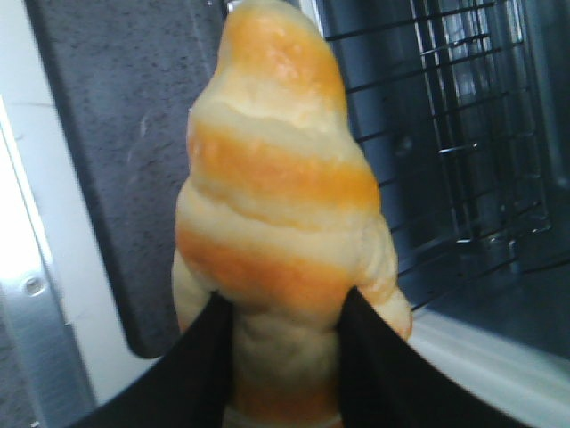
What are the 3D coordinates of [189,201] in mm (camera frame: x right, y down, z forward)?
(-24, -1, 104)

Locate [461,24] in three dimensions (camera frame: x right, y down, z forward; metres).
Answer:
(0.120, -0.124, 0.304)

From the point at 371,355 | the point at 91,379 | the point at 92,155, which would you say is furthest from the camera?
the point at 92,155

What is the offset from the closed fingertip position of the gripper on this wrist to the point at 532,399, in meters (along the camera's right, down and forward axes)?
(0.089, 0.040, 0.045)

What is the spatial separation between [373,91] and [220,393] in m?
0.231

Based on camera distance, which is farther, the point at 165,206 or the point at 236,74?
the point at 165,206

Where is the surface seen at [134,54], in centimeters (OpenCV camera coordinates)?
(-8.0, -7.8, 22.8)

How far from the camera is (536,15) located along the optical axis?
295 mm

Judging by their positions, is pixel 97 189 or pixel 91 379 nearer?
pixel 91 379

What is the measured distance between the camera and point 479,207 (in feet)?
1.014

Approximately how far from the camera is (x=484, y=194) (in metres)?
0.308

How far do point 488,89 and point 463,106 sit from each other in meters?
0.022

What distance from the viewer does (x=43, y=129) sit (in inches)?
7.19

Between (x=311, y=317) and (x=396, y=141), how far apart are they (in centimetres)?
21.2

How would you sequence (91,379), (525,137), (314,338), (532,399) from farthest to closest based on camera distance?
(525,137) > (91,379) > (532,399) > (314,338)

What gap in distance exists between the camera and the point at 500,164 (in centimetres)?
30.9

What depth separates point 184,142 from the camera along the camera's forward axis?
9.53 inches

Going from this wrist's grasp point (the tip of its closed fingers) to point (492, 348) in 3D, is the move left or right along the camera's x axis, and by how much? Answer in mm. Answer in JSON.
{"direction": "right", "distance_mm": 87}

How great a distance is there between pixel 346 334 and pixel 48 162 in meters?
0.149

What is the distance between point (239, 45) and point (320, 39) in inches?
0.83

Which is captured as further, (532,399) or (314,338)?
(532,399)

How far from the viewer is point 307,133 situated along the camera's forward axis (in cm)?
10.2

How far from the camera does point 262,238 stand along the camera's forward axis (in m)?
0.097

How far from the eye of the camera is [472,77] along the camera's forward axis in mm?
308

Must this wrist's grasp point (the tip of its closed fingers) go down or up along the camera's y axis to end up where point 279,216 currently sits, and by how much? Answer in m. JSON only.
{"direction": "up", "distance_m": 0.029}

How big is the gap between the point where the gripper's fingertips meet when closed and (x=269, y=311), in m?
0.021

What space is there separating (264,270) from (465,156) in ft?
0.832
